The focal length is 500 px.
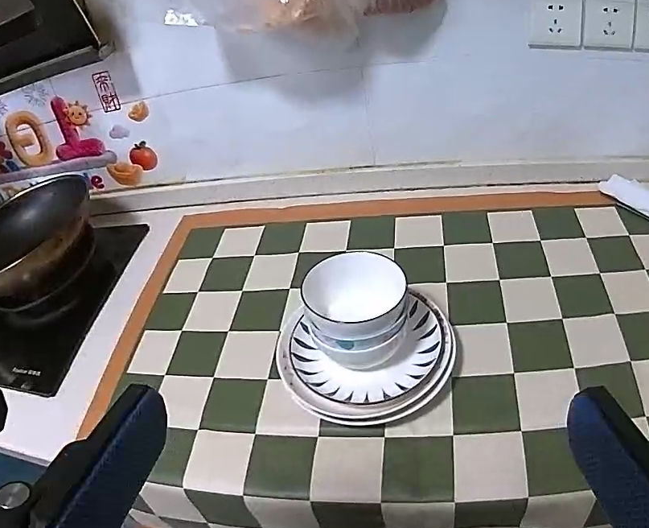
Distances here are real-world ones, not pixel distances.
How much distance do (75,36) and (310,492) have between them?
2.403 feet

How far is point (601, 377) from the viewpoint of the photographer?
516 mm

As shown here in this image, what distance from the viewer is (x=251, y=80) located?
78.7cm

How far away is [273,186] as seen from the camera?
916 millimetres

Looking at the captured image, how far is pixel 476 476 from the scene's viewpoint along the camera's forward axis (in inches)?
18.37

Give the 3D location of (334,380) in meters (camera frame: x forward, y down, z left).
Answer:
(0.564, 0.134, -0.010)

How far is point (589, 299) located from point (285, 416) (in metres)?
0.430

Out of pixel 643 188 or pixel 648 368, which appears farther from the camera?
pixel 643 188

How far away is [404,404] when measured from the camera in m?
0.521

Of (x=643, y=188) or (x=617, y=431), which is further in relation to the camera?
(x=643, y=188)

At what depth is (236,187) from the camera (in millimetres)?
930

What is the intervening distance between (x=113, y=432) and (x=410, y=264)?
2.163ft

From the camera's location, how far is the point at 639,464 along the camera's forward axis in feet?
0.244

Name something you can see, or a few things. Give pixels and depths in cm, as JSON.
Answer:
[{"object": "wok", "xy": [19, 237], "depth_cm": 85.6}]

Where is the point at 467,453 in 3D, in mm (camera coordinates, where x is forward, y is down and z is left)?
(489, 204, -149)

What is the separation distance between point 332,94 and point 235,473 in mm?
590

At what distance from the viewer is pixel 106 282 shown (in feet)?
2.722

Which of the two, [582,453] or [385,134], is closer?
[582,453]
